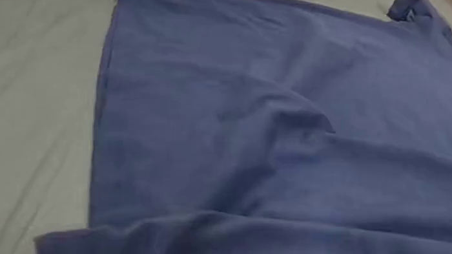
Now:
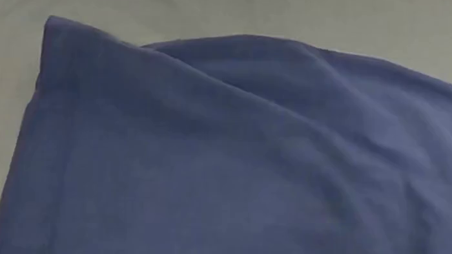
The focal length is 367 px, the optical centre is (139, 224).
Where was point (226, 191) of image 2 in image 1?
[206, 72]
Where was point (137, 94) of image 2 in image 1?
[158, 37]
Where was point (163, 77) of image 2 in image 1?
[171, 31]
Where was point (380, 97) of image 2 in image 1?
[297, 42]
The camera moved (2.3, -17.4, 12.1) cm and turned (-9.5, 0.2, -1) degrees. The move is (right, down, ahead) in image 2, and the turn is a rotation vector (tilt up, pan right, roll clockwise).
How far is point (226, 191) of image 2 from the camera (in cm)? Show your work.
Same point in image 1: (206, 72)
Lens distortion: too large to triangulate
Estimated depth ≈ 16.7 cm
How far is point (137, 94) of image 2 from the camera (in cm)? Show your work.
Same point in image 1: (158, 37)
Lens distortion: too large to triangulate
Estimated depth ≈ 18.3 cm
